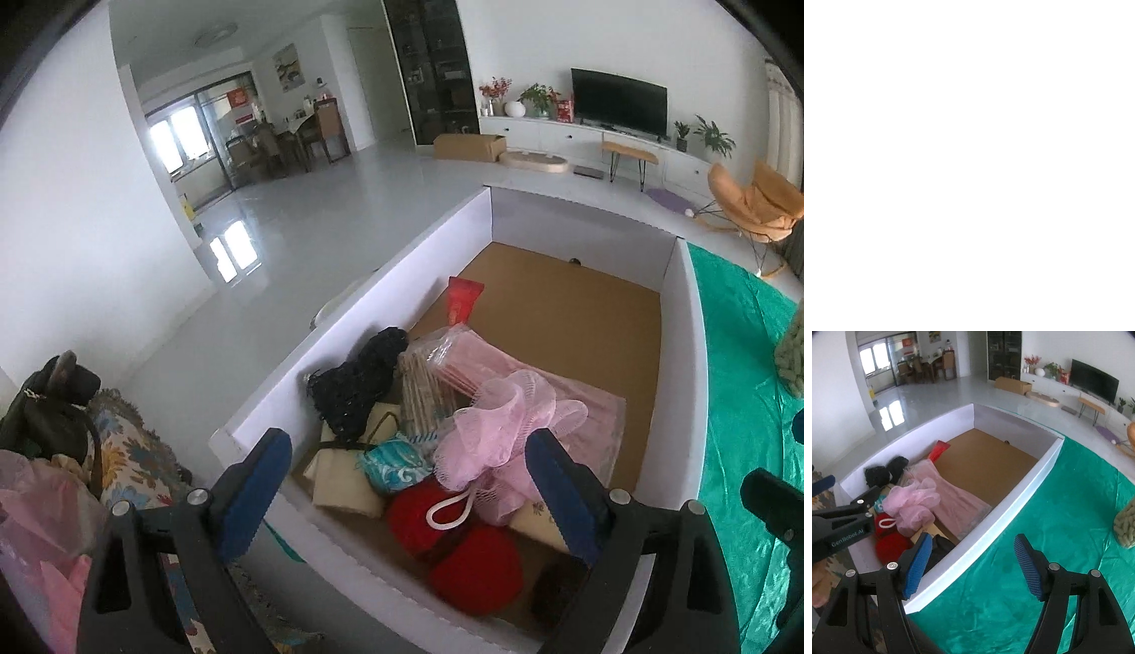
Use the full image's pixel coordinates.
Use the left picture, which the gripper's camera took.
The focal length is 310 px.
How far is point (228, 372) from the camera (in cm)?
129.1
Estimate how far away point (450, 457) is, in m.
0.19
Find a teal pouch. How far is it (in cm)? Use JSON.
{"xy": [397, 464], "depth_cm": 21.2}
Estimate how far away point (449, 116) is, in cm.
258.6
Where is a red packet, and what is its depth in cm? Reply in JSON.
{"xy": [465, 299], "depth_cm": 36.7}
